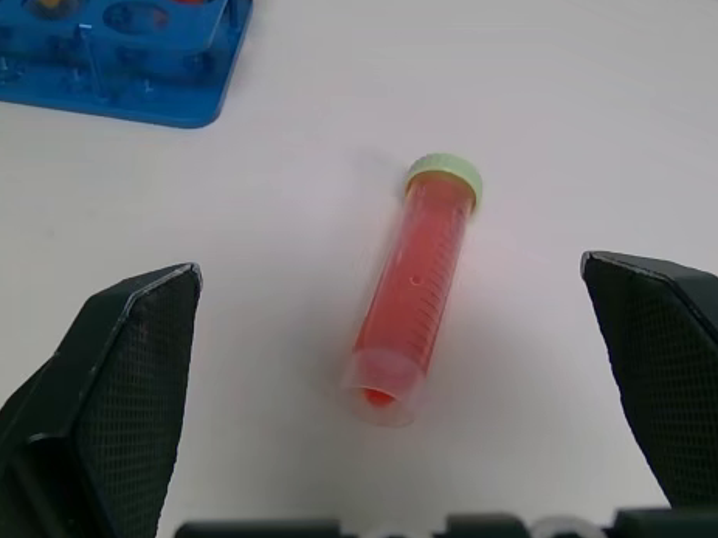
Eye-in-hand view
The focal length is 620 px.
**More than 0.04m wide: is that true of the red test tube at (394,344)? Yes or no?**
no

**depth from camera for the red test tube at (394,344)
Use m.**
Its depth is about 0.206m.

